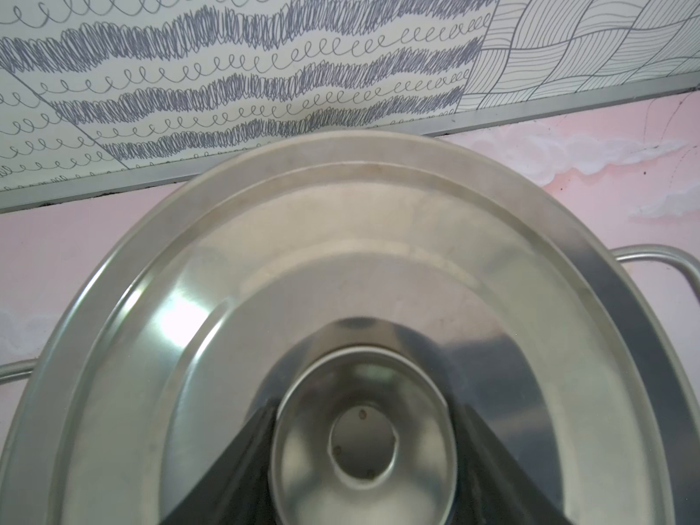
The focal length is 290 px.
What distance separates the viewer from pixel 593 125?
13.50 inches

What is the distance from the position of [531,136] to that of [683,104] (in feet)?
0.662

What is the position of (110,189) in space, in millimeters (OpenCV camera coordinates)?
(-280, -81, 357)

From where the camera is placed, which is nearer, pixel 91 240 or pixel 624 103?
pixel 91 240

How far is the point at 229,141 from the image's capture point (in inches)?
13.89

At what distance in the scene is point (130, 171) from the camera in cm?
36.5

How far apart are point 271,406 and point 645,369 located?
0.497ft

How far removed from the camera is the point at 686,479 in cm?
10.9

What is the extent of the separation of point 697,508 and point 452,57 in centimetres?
34.3

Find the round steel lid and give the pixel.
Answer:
(358, 254)

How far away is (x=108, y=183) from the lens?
36.1 centimetres

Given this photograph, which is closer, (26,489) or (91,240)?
(26,489)

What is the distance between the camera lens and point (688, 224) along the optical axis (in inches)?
11.99

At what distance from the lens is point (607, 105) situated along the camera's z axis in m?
0.367

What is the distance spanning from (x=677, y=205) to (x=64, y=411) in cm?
52.6

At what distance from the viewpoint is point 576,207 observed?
315 mm

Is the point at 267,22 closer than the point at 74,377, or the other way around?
the point at 74,377

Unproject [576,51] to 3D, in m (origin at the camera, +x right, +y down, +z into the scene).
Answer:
(0.256, -0.223, 0.315)

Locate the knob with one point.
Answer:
[362,454]
